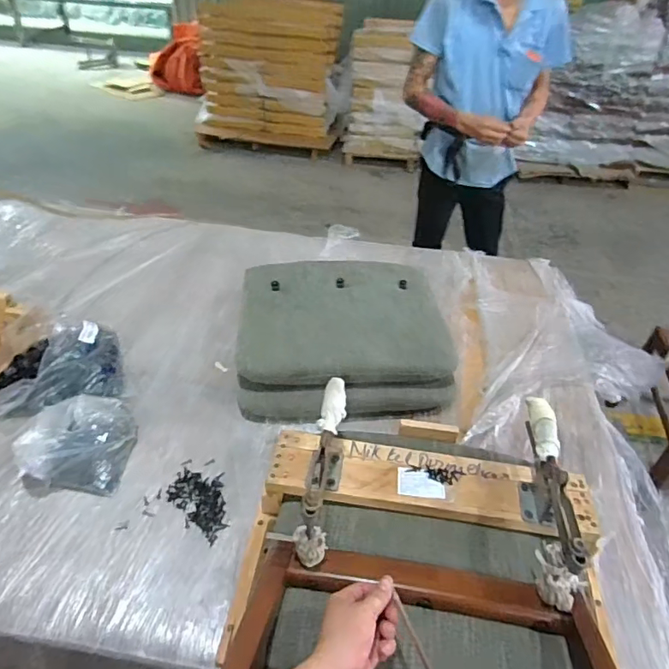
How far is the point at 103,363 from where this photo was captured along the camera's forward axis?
40.34 inches

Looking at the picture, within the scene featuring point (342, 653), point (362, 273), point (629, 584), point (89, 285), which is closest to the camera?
point (342, 653)

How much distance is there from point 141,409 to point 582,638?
2.778 feet

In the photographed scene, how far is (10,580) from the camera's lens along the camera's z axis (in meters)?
0.751

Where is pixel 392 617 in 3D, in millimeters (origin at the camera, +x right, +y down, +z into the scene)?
(66, 316, 565)

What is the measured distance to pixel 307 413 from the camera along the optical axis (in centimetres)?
100.9

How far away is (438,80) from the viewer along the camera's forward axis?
1557 millimetres

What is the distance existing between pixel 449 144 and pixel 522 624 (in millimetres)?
1435

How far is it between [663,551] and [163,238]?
4.719 feet

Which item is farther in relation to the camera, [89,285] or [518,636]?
[89,285]

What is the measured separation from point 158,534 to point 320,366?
416 mm

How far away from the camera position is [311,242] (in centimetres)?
152.9

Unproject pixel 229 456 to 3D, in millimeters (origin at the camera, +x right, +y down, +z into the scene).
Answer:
(-194, 223, 930)

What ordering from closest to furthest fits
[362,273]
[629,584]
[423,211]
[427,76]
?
[629,584] < [362,273] < [427,76] < [423,211]

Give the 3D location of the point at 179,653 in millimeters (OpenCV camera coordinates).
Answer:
(-211, 433, 691)

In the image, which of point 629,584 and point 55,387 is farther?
point 55,387

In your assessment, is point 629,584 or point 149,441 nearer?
point 629,584

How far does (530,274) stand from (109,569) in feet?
4.154

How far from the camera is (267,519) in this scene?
80.1 centimetres

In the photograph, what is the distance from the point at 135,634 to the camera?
704 mm

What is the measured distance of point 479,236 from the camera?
77.19 inches

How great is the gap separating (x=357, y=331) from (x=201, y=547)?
1.651 feet

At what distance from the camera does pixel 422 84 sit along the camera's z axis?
5.177ft
